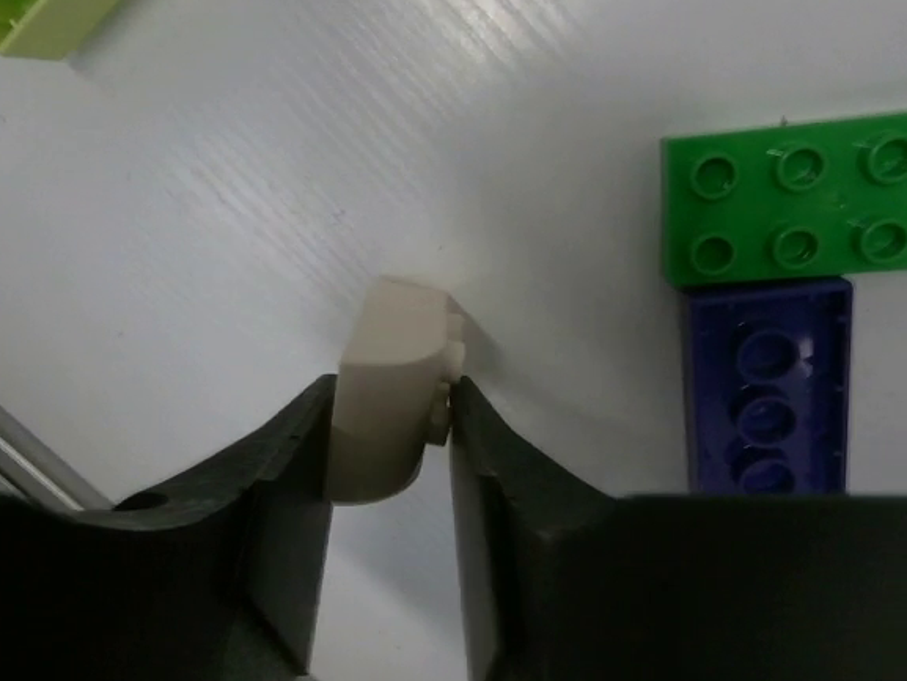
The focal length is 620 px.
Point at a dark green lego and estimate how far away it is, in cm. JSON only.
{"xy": [783, 205], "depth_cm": 12.4}
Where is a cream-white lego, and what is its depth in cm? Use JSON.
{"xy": [390, 390], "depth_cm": 11.6}
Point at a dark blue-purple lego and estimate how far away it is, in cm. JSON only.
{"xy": [767, 392], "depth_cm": 13.5}
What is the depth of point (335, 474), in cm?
12.0
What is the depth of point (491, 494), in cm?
7.7
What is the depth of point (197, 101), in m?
0.148
